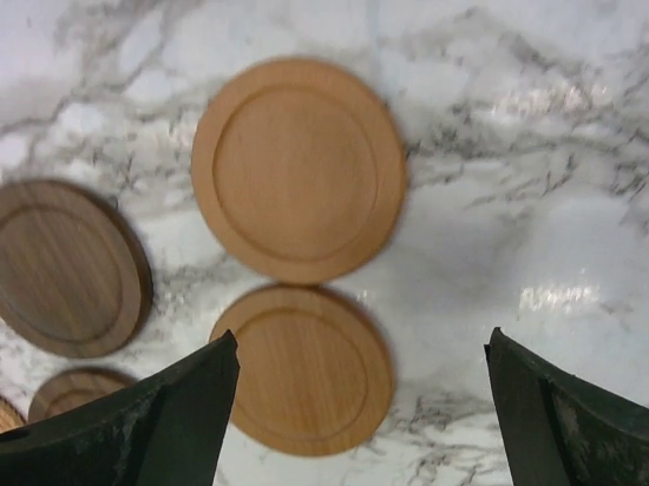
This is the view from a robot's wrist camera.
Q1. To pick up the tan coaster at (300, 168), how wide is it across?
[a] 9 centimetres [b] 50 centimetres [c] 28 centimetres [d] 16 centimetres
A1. a

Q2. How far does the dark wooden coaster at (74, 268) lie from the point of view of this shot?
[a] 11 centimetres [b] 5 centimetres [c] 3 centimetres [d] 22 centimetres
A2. d

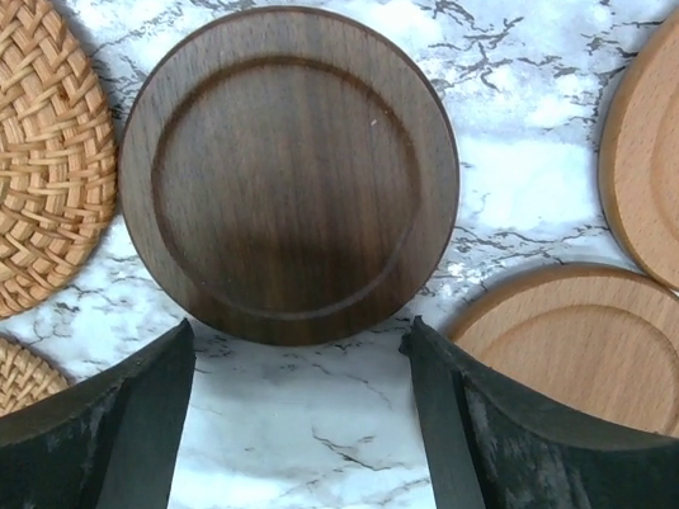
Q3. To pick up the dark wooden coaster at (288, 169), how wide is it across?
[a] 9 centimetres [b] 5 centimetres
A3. a

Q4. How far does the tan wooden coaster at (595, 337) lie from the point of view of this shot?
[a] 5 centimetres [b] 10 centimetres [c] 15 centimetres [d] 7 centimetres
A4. c

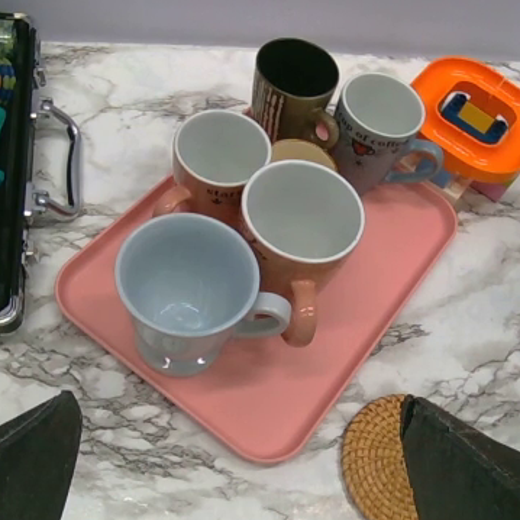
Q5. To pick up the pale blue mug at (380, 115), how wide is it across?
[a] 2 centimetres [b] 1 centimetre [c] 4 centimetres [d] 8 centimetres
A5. d

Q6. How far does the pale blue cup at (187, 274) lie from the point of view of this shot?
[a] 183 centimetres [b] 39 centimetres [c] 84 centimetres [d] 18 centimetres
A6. b

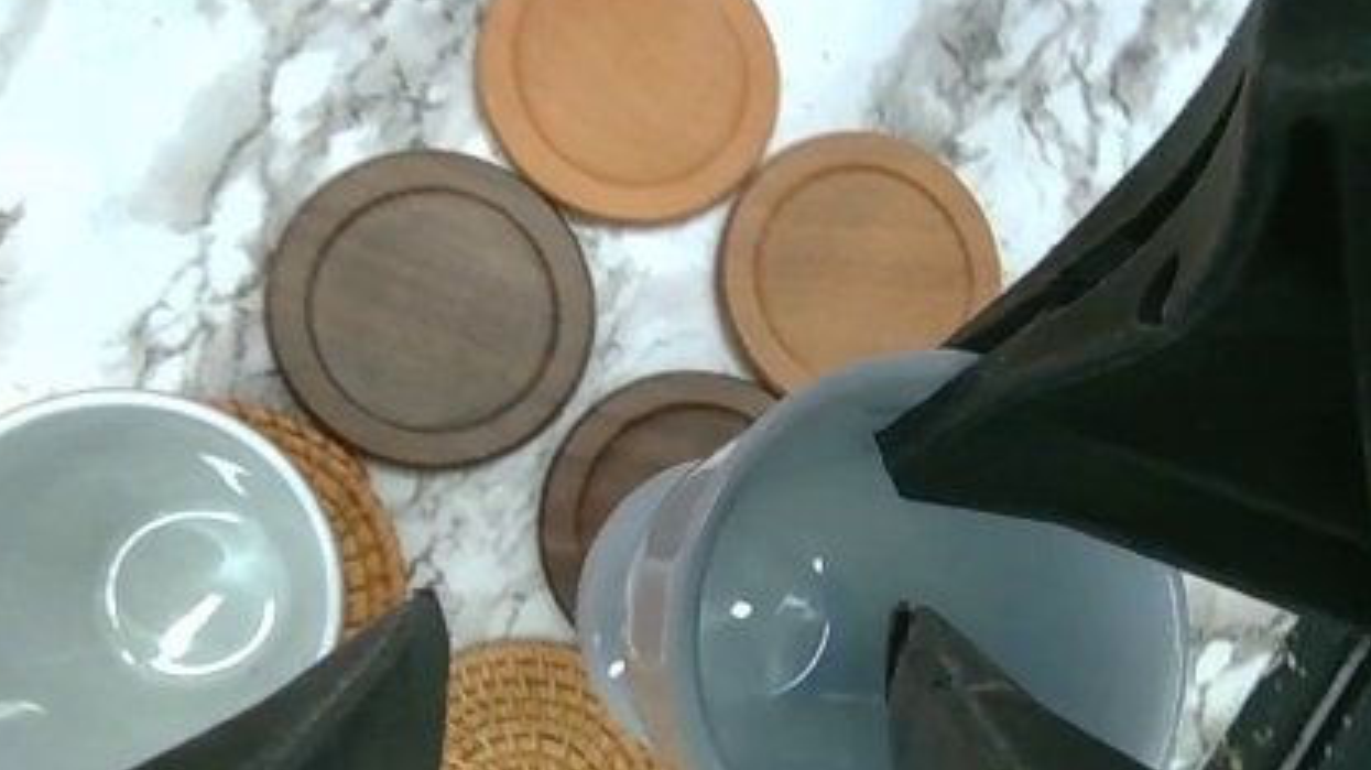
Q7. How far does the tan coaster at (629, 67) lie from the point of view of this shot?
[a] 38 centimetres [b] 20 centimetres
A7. a

